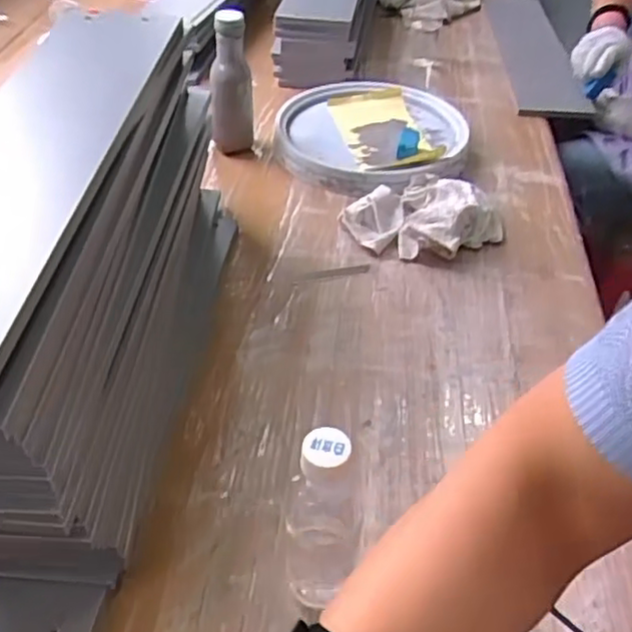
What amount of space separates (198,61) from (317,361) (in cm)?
87.8

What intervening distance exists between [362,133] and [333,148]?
83 millimetres

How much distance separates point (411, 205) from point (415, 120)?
1.003 ft

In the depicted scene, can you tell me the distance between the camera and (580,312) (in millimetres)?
820

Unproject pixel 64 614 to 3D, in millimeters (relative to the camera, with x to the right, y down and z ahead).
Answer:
(-195, 232, 515)

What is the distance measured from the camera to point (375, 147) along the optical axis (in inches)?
42.44

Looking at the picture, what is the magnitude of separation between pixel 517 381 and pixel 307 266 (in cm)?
29.7

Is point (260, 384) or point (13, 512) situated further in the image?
point (260, 384)

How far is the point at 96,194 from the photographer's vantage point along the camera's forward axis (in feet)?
1.689

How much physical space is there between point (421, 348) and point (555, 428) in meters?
0.439

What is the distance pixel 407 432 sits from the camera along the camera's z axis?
68.1 cm

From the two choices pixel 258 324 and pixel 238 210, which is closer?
pixel 258 324

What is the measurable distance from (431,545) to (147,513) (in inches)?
13.39

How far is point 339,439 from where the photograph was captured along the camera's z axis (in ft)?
1.414

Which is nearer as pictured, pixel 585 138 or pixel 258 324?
pixel 258 324

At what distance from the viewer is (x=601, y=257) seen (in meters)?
1.591

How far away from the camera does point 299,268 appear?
0.870m

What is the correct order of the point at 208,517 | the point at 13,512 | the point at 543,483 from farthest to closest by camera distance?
the point at 208,517, the point at 13,512, the point at 543,483

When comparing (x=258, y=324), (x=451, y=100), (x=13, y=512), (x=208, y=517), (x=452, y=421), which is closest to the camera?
(x=13, y=512)

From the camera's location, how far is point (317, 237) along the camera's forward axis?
927mm

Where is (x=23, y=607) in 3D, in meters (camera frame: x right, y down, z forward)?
(-0.228, 0.227, 0.516)

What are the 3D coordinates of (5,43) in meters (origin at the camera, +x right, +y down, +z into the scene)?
(-0.726, -0.637, 1.558)

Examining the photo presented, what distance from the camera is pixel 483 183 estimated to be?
3.452 ft
